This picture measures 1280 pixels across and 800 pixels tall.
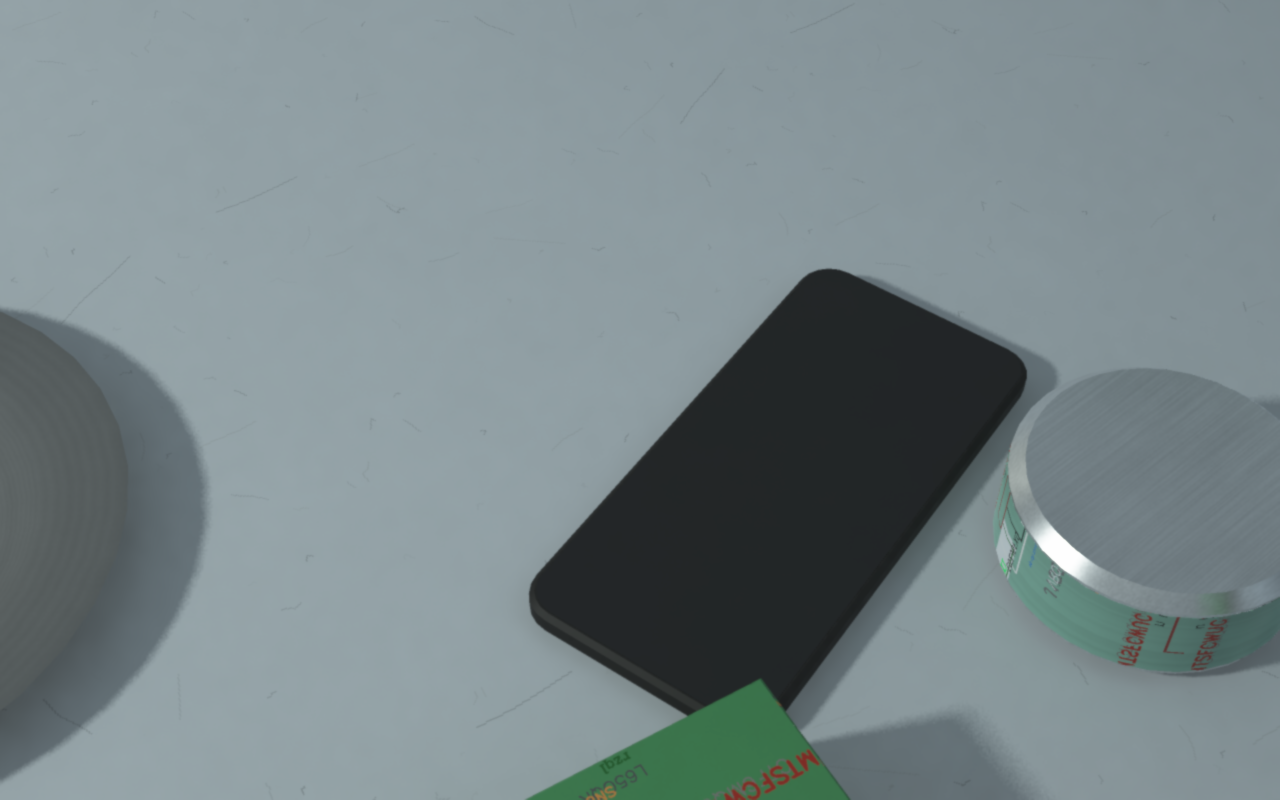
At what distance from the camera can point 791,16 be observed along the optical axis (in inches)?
27.16

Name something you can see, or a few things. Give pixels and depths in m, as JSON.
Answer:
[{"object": "phone", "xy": [779, 496], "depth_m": 0.535}]

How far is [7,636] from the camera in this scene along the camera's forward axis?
49.7cm

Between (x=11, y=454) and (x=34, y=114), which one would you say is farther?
(x=34, y=114)

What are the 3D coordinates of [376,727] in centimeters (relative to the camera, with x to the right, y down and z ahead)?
(-6.9, 8.5, 49.4)

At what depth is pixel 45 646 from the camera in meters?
0.493

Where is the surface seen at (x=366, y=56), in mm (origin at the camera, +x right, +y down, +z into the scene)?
(-97, -122, 672)

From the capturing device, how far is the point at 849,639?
20.22 inches

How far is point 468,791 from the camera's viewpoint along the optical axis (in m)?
0.482

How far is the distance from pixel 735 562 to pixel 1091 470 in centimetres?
9.9

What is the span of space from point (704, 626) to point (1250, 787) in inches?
5.74

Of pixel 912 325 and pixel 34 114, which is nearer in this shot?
pixel 912 325

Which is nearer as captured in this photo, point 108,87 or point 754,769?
point 754,769

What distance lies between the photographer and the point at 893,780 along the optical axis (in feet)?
1.593

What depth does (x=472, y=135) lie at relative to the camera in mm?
645

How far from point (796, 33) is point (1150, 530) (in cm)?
26.3

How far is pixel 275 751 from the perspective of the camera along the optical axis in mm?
489

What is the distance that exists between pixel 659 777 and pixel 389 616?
0.107m
